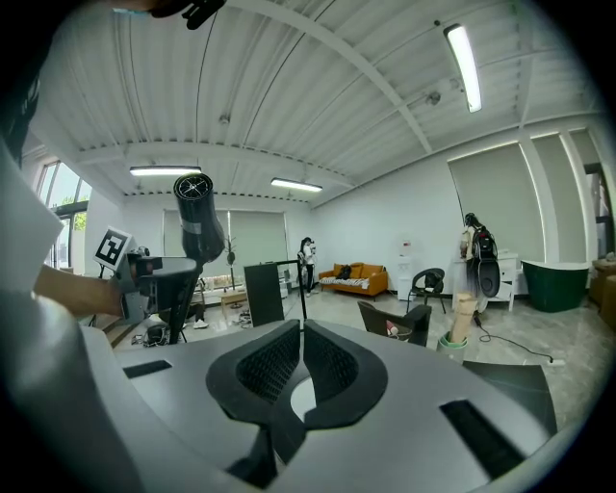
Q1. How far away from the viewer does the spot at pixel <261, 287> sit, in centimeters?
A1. 143.9 cm.

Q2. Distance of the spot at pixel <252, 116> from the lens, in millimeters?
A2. 1387 mm.

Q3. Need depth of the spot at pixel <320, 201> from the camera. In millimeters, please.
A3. 4447 mm.

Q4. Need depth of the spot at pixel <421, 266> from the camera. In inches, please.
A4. 92.8 in.

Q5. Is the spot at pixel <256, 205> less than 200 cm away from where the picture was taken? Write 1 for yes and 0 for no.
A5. 0

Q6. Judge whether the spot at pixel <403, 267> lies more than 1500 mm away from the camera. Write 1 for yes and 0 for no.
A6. 1

